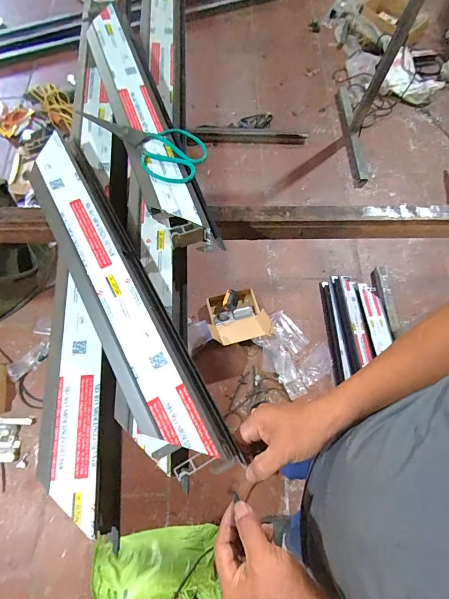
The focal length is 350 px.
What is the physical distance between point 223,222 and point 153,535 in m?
0.993

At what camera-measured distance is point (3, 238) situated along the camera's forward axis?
0.598 m

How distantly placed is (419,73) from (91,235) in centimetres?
233.9

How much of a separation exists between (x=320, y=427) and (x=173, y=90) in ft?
2.040

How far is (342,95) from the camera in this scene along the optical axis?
6.285ft

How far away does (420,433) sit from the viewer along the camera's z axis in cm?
29.1

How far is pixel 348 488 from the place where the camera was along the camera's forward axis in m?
0.340

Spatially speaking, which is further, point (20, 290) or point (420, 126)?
point (420, 126)

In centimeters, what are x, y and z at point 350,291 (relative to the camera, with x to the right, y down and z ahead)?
(50.4, -3.2, 140.4)

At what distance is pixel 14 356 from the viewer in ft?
4.315

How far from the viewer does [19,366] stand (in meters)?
1.284

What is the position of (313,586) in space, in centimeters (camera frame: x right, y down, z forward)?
(8.4, 26.9, 32.6)

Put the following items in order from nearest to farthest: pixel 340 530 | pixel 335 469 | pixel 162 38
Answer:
pixel 340 530, pixel 335 469, pixel 162 38

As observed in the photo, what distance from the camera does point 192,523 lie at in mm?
1158

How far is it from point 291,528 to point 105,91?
1.270m

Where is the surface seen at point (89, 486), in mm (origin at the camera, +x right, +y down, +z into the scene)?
(-156, 215, 402)

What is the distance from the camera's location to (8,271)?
1.312 metres

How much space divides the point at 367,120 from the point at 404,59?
482 millimetres

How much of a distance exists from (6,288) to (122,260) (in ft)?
3.601

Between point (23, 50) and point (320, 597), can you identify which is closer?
point (320, 597)

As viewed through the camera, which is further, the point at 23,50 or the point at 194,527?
the point at 23,50

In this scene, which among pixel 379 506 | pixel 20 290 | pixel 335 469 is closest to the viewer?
pixel 379 506

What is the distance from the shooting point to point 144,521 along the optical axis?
1134mm
